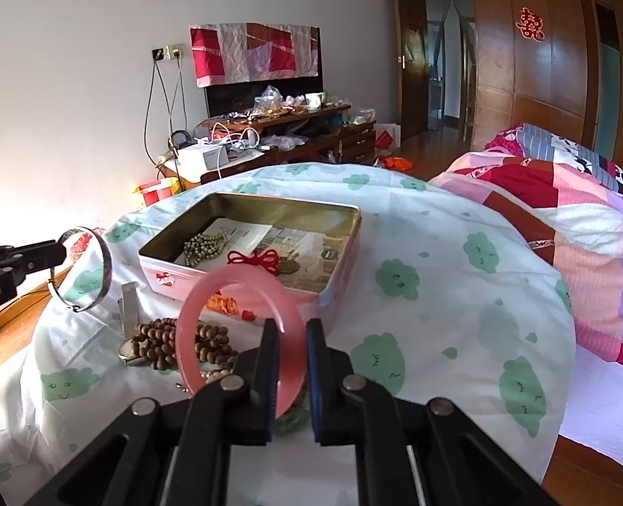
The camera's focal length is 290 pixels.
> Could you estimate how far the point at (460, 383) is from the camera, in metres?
It's 0.176 metres away.
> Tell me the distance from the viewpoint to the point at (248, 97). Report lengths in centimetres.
147.7 centimetres.
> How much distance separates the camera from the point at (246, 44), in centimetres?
Its depth is about 126.7 centimetres.
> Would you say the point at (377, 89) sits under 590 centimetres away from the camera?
yes
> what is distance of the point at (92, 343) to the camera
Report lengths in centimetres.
That's 19.9 centimetres.
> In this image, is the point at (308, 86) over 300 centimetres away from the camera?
no
